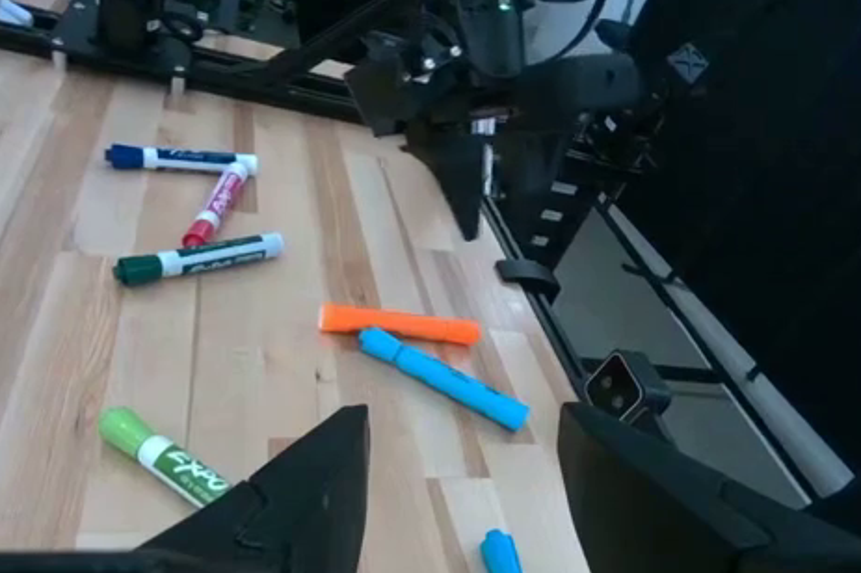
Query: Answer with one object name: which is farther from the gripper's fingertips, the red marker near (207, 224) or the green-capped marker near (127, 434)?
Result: red marker
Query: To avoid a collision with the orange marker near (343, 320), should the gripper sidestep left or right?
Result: right
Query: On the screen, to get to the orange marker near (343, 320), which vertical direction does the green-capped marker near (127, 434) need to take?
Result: up
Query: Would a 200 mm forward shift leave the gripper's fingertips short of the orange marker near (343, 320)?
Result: yes
